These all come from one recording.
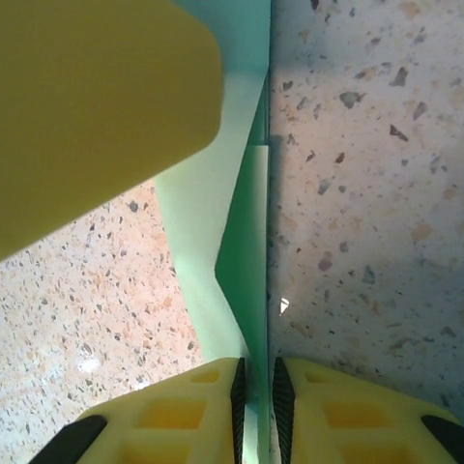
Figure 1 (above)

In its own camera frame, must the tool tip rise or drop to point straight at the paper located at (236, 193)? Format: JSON {"estimate": "up"}
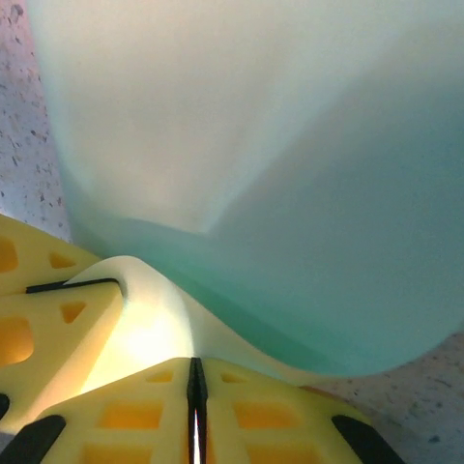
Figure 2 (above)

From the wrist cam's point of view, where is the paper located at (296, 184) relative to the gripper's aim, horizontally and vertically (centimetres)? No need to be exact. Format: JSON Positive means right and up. {"right_cm": 2, "up_cm": 5}
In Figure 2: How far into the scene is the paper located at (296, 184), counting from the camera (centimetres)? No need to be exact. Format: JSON {"estimate_cm": 6}
